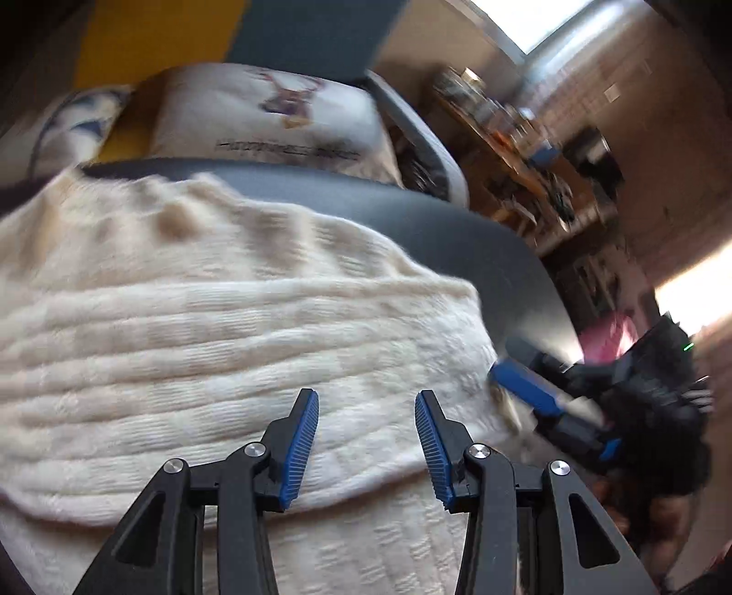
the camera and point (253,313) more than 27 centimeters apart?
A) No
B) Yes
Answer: A
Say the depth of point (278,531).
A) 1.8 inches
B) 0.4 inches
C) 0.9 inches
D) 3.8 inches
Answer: D
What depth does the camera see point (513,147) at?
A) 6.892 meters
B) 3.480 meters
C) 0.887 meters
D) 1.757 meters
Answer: C
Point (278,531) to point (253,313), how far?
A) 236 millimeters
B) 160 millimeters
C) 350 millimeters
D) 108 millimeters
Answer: D
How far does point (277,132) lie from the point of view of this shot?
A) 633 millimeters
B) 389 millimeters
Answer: B
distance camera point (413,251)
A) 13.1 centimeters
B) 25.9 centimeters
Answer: B
